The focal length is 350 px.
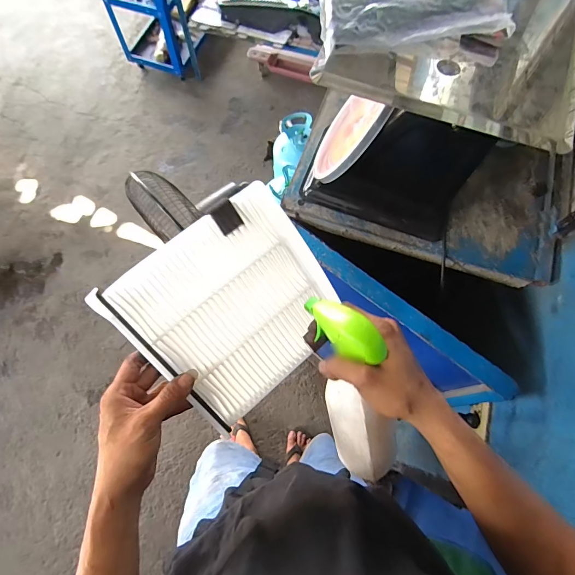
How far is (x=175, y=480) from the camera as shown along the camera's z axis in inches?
54.12

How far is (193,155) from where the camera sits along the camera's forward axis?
1757 millimetres

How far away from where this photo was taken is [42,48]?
1.920 meters

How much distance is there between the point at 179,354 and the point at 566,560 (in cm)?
41.0

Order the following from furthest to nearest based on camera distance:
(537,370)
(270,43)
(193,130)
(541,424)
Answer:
1. (193,130)
2. (270,43)
3. (537,370)
4. (541,424)

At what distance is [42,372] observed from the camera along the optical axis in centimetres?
147.7

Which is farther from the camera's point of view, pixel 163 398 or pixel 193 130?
pixel 193 130

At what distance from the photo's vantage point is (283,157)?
56.76 inches

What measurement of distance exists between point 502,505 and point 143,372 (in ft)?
1.275

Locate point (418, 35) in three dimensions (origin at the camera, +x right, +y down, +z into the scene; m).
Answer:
(0.155, -0.298, 0.417)

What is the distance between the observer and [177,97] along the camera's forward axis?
1.854 m

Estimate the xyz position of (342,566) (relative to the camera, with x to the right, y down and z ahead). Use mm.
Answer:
(46, 236, 299)

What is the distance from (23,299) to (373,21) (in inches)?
68.17

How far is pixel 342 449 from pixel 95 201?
1747mm

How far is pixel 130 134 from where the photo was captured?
1.782 metres

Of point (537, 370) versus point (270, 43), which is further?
point (270, 43)

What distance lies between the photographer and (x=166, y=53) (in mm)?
1765

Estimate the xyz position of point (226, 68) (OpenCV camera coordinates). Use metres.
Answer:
(-0.326, -1.169, 1.885)

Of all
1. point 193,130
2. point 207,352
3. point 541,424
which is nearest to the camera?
point 207,352

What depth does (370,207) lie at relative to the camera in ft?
2.269

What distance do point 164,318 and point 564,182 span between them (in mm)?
770

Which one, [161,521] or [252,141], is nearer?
[161,521]

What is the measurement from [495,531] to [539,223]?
22.64 inches
